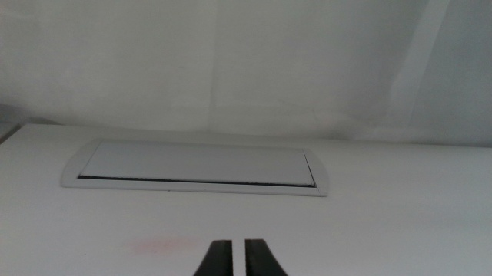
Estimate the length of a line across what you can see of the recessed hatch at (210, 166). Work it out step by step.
Actual size ≈ 34.4 cm
Edge pixels: (68, 162), (325, 171)
Size in pixels = √((325 − 68)² + (171 − 162)²) = 257 px
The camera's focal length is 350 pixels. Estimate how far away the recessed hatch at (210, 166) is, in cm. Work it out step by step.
Distance = focal length × actual size ÷ size in pixels = 350 × 34.4 ÷ 257 = 46.8 cm
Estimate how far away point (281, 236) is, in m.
0.37
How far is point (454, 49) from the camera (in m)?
0.52
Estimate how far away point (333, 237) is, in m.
0.38
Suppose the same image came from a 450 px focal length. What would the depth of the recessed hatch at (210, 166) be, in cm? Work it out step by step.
Distance = focal length × actual size ÷ size in pixels = 450 × 34.4 ÷ 257 = 60.2 cm
